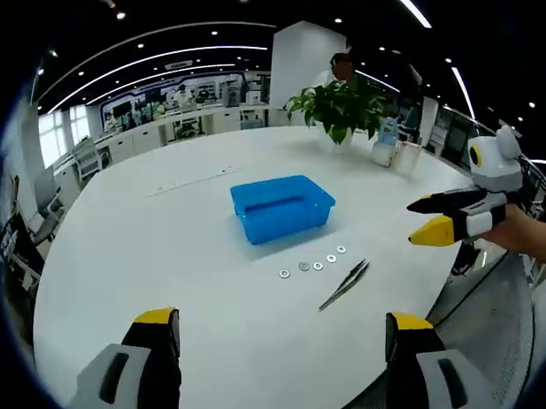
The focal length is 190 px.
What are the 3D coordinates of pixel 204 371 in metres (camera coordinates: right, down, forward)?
(-0.082, 0.183, 0.135)

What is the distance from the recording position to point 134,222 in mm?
348

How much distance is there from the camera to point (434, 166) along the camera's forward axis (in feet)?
2.73

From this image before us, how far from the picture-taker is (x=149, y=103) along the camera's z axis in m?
3.42

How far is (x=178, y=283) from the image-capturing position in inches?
9.25

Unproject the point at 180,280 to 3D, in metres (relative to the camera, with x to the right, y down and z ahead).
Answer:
(-0.142, 0.110, 0.239)

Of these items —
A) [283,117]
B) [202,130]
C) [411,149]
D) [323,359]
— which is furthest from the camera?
[202,130]

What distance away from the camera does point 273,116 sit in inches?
126.82

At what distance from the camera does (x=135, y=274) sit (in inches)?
9.35

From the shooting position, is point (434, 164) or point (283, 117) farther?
point (283, 117)

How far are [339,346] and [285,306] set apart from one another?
89 mm

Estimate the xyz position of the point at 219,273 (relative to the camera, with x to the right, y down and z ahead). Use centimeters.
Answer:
(-8.1, 10.1, 25.5)

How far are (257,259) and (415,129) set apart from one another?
2.06 m

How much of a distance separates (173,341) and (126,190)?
613 mm

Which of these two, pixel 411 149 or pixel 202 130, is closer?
pixel 411 149

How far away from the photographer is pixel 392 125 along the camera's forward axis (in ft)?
1.91

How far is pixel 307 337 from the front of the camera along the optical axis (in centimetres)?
17.7

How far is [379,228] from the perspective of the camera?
1.127 feet

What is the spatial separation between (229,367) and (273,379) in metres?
0.05

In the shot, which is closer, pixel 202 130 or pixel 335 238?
pixel 335 238

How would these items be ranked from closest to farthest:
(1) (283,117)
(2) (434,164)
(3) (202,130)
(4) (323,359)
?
(4) (323,359), (2) (434,164), (1) (283,117), (3) (202,130)

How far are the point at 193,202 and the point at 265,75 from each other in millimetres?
5629

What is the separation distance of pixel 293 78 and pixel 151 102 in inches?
137.53
